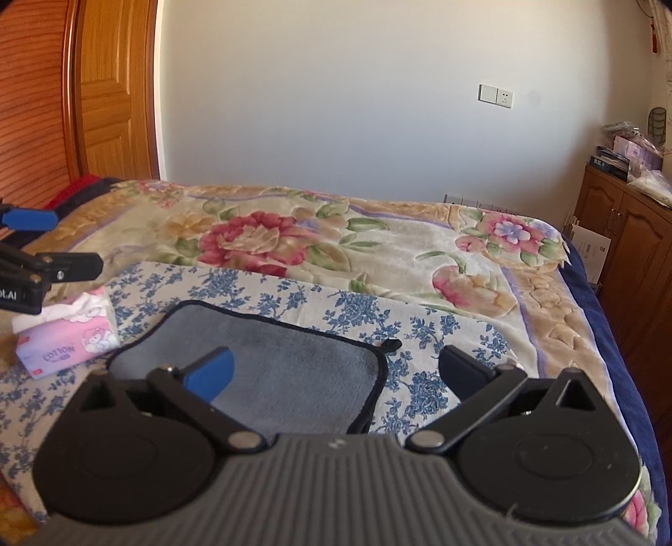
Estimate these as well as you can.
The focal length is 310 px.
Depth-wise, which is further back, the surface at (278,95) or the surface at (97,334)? the surface at (278,95)
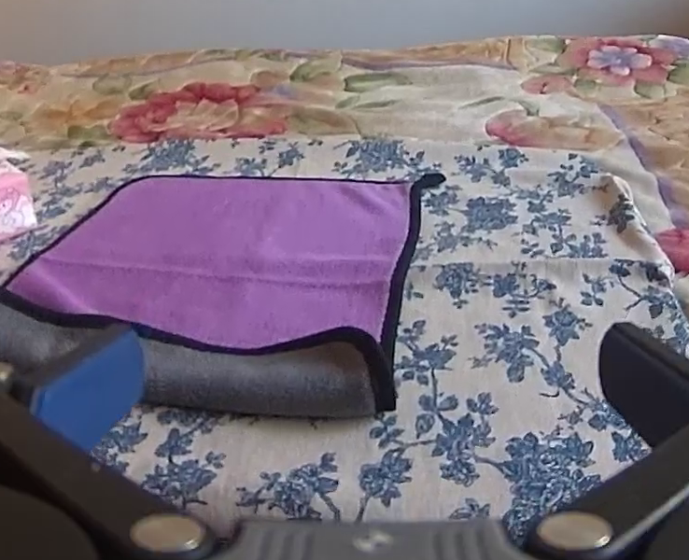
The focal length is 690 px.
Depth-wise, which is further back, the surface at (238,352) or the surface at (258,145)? the surface at (258,145)
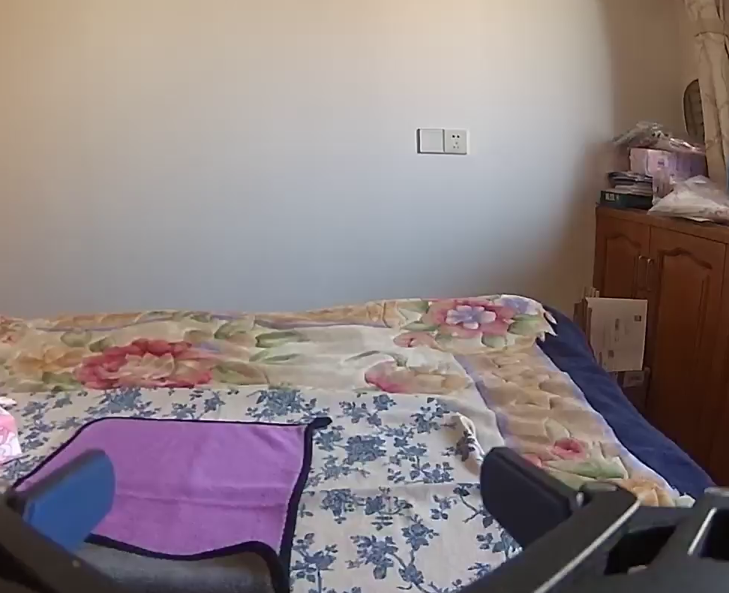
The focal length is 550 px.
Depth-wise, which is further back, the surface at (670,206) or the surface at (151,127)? the surface at (151,127)
